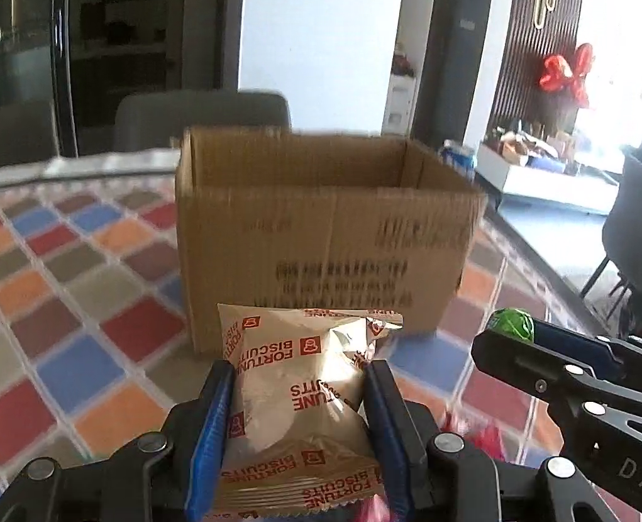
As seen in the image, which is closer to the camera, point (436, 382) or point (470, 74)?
point (436, 382)

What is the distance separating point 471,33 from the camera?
268.3cm

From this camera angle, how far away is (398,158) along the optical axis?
1.300 feet

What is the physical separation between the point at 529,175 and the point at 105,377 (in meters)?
2.58

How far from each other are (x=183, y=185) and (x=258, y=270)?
77 millimetres

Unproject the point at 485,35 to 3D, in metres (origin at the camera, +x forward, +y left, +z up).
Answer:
(2.276, -1.209, 1.630)

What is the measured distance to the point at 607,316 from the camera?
1.62 meters

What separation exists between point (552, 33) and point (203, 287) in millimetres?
2937

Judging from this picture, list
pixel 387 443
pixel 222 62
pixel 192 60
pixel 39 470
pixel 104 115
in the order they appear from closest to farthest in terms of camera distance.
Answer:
pixel 39 470 < pixel 387 443 < pixel 222 62 < pixel 192 60 < pixel 104 115

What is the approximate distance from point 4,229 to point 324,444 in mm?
580

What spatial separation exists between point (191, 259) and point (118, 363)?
13.1 cm

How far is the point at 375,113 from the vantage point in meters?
1.52

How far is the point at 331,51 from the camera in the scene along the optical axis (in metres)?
1.33

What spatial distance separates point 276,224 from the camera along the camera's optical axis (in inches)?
9.72

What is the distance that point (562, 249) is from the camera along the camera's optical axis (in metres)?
2.14

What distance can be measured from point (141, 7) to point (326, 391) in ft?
12.30

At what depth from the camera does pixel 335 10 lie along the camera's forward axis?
1.24 meters

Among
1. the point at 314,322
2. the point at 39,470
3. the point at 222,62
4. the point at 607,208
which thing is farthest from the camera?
the point at 607,208

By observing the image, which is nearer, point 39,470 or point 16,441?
point 39,470

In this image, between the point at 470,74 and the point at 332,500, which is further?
the point at 470,74

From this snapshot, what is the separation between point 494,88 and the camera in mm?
2296

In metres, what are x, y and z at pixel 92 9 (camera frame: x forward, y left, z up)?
(2.498, 2.021, 2.311)

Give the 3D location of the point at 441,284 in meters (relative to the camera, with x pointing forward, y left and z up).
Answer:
(0.318, -0.102, -0.020)
